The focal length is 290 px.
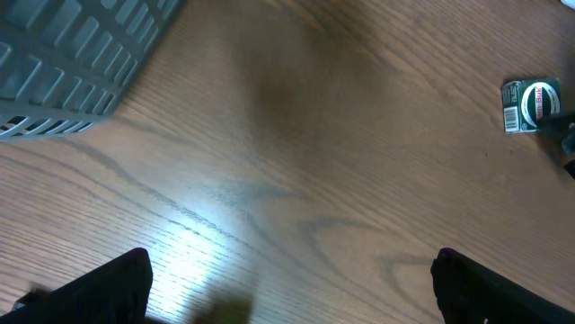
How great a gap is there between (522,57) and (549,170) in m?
0.157

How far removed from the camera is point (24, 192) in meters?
0.298

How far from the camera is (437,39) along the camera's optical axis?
365mm

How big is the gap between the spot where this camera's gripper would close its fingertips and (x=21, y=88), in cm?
16.9

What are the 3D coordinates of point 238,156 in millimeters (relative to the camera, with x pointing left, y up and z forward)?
(58, 7, 330)

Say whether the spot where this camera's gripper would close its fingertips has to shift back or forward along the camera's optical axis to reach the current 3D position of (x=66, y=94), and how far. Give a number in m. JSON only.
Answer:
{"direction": "forward", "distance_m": 0.098}

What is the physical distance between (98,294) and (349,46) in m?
0.345

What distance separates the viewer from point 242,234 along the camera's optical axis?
13.07 inches

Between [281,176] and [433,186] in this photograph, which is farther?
[433,186]

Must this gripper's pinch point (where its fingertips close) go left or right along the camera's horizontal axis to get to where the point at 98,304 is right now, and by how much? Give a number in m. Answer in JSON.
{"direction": "left", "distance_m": 0.048}

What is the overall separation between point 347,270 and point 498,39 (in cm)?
35.6

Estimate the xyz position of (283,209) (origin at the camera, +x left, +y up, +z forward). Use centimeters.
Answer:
(0.8, -5.4, 33.8)

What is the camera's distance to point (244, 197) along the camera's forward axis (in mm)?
332

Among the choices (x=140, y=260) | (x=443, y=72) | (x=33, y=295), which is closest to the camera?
(x=140, y=260)

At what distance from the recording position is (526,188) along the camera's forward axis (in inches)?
15.20

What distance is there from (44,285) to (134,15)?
0.955ft

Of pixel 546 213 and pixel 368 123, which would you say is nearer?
pixel 368 123

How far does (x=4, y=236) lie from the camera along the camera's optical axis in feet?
0.972

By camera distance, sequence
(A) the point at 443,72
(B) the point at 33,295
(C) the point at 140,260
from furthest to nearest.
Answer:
(A) the point at 443,72 → (B) the point at 33,295 → (C) the point at 140,260

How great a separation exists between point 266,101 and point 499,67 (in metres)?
0.310

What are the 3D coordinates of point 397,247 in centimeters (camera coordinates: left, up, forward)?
(-13.3, -10.4, 36.0)

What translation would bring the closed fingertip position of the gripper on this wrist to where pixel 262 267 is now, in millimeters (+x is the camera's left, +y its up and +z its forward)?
(31, -87, 241)

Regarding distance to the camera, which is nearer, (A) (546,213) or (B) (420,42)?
(B) (420,42)

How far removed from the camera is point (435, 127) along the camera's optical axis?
365mm

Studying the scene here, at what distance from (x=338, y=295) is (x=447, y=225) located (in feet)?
0.542

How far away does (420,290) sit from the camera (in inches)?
14.40

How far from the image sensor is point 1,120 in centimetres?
15.5
